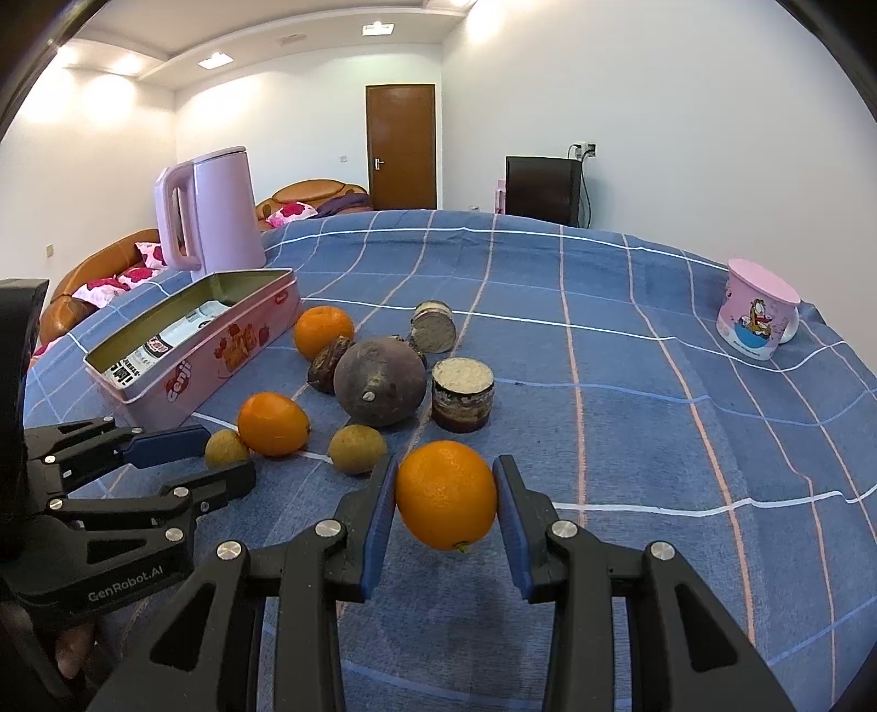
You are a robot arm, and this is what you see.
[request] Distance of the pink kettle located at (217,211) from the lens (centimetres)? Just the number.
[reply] 36.3
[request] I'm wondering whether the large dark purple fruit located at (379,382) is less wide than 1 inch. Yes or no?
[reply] No.
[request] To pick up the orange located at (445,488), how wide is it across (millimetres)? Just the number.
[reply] 32
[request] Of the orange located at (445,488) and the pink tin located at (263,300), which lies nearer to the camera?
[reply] orange
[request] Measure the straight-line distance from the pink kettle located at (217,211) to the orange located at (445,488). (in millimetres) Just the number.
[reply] 502
